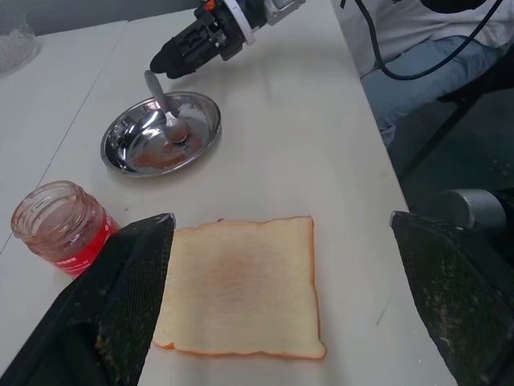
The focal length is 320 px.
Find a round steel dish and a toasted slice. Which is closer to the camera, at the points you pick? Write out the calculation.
Round steel dish: pixel (136, 149), depth ≈ 37.0 cm
Toasted slice: pixel (239, 291), depth ≈ 23.4 cm
Comparison: 23.4 < 37.0
Closer to the camera: toasted slice
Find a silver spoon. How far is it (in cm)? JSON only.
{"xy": [177, 129], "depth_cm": 37.3}
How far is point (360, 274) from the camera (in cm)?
23.7
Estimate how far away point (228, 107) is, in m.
0.394
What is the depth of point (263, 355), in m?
0.212
